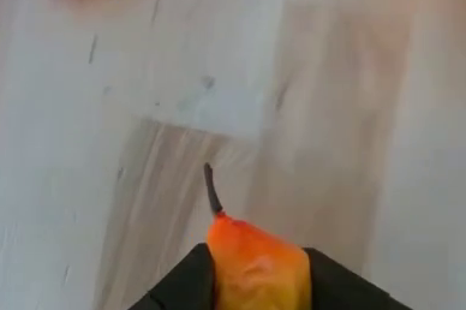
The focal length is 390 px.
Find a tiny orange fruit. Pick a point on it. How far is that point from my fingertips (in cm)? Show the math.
Where the fingertips would meet: pixel (256, 262), depth: about 11.0 cm
Tiny orange fruit: pixel (254, 298), depth: about 8.9 cm
Ahead = object depth - fingertip depth = 8.9 - 11.0 = -2.1 cm
Right of the fingertips: about -0.3 cm
Down from the fingertips: about 0.5 cm
Straight-line distance = sqrt(ahead^2 + right^2 + down^2) = sqrt((-2.1)^2 + (-0.3)^2 + 0.5^2) = 2.2 cm
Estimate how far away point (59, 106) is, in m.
0.128
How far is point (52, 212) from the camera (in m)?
0.129
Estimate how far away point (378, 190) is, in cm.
13.1
